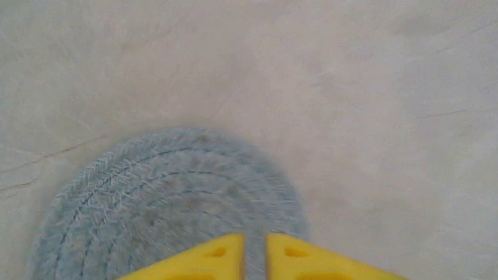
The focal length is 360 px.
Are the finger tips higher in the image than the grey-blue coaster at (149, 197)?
No.
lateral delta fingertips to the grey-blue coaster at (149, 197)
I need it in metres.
About 0.039 m to the left.
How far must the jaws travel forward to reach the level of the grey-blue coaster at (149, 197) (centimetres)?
It's 3.8 cm.
